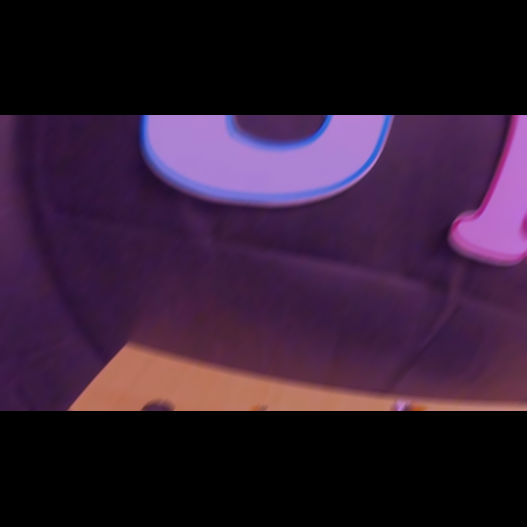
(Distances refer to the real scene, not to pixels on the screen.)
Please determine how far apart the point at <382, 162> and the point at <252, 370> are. about 46.4 cm
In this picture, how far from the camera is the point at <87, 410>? about 42.3 cm
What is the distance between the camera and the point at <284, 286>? about 45.6 cm
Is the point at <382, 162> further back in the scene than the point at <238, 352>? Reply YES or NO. NO
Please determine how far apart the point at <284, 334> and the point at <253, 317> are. about 6.1 cm
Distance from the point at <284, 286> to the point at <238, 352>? about 18.9 cm
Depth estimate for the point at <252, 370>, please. about 55.5 cm
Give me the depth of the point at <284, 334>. about 49.6 cm
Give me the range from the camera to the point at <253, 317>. about 49.5 cm
